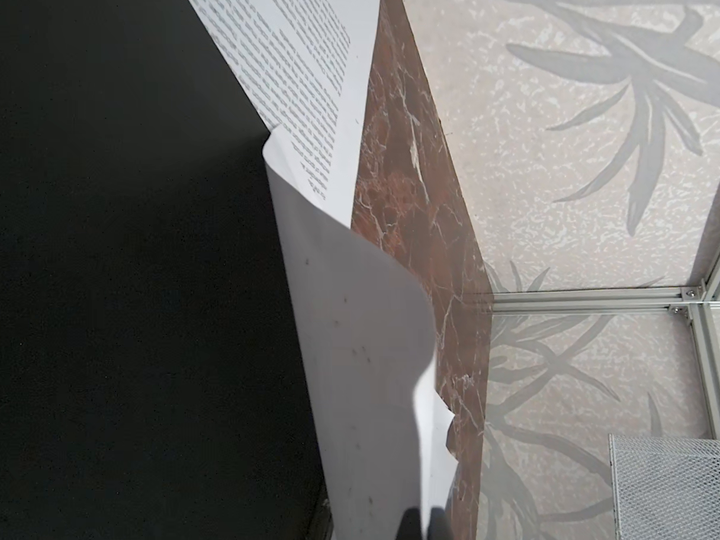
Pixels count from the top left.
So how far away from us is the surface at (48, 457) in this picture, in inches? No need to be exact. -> 5 in
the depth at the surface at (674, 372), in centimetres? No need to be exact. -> 60 cm
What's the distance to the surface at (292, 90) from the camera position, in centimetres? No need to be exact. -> 24 cm
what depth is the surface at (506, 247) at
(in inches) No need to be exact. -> 27 in
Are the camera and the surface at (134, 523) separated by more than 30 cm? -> No
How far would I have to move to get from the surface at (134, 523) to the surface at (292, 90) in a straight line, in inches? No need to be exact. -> 8 in
